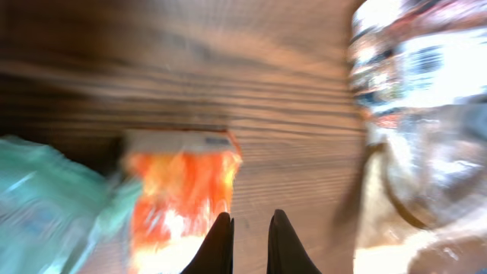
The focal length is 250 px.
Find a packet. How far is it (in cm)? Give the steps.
Pixel: (183, 163)
Edges: (137, 202), (230, 202)
Size in the image = 230 - 137 = 93 px
True size ~ 4.3 cm
Distance from the camera = focal length * true size / size in the image = 250 * 4.3 / 93 = 11.6 cm
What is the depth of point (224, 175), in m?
0.116
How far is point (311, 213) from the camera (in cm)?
20.5
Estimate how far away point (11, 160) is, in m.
0.083
